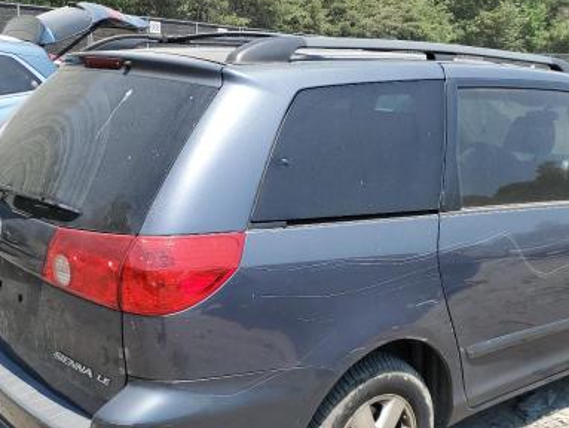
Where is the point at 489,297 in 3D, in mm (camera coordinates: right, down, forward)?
(850, 347, 3170)

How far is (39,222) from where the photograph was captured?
272 cm

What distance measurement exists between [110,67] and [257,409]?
1.42 metres

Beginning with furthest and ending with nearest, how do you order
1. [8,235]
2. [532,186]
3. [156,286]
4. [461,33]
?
1. [461,33]
2. [532,186]
3. [8,235]
4. [156,286]

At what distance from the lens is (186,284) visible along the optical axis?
2.38 metres

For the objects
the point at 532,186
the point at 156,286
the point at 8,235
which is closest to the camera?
the point at 156,286

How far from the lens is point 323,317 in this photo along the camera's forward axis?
8.53ft

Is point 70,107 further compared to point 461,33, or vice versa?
point 461,33

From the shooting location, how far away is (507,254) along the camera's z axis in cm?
323

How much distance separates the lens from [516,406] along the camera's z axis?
4156 millimetres

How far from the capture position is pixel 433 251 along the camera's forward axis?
295 cm

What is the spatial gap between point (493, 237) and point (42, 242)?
1.76 metres

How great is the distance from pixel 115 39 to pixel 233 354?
81.6 inches

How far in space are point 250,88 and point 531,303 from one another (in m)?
1.64

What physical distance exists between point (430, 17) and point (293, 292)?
171 feet

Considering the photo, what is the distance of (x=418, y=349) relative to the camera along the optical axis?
10.0 feet

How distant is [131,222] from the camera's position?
8.02 feet

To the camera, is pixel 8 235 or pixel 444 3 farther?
pixel 444 3

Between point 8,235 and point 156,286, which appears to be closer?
point 156,286

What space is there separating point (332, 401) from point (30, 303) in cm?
112

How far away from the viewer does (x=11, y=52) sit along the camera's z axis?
22.8ft

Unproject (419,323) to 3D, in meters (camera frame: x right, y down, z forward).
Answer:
(0.51, 0.41, 2.89)

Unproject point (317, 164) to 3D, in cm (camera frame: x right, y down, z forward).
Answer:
(11, -17, 272)
